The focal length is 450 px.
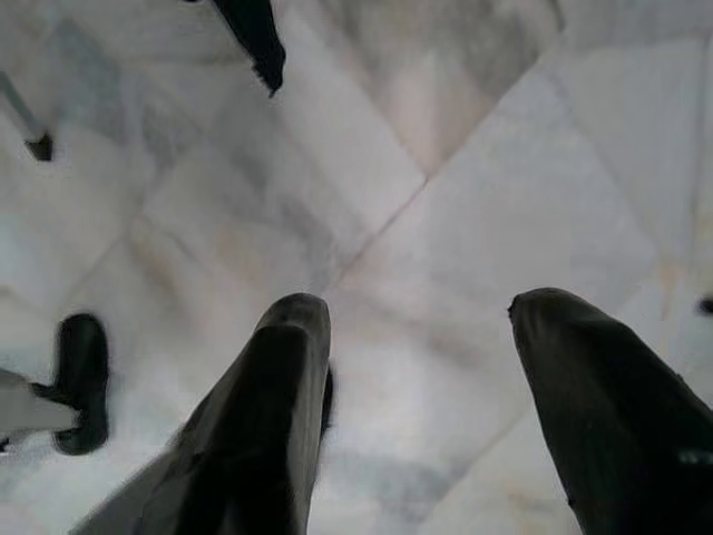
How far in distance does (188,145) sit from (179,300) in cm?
22.3

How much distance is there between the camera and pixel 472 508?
66.2 cm

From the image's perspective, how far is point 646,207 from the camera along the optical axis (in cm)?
65.9

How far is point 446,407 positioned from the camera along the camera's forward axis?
0.659m

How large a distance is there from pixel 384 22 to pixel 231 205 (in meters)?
0.343

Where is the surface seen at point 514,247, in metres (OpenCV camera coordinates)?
(0.225, -0.026, 0.655)

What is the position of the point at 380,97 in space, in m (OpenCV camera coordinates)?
(0.031, -0.241, 0.647)

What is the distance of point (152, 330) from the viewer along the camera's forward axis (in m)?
0.653

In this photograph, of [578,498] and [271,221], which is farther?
[271,221]

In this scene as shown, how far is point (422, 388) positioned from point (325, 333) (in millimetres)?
594

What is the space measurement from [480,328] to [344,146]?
0.327 m

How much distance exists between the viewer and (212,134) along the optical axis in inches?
25.45

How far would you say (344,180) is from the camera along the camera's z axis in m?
0.649

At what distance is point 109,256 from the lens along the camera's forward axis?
651 millimetres

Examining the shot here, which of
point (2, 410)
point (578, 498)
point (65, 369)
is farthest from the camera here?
point (65, 369)

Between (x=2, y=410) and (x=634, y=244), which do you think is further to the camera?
(x=634, y=244)

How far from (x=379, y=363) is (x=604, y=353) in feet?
1.973

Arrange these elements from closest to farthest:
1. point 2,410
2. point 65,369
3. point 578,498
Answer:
1. point 578,498
2. point 2,410
3. point 65,369

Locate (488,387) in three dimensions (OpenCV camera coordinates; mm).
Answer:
(189, 177, 659)

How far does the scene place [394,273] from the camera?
65.4cm

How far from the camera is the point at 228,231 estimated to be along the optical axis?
650 mm

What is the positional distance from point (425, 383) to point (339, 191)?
0.305 meters

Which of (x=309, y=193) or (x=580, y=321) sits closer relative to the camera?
(x=580, y=321)
